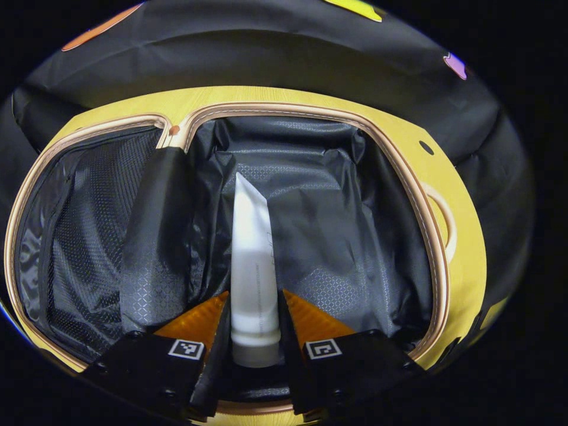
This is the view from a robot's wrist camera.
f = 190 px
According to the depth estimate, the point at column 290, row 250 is 0.18 meters from the camera.
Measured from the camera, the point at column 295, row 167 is 0.21 meters away.
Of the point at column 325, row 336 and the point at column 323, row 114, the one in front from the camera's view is the point at column 325, row 336.
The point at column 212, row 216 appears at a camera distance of 0.16 meters.
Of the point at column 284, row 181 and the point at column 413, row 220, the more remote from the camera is the point at column 284, row 181.
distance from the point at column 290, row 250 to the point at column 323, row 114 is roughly 0.17 meters
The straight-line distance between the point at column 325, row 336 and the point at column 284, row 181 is 0.17 meters.
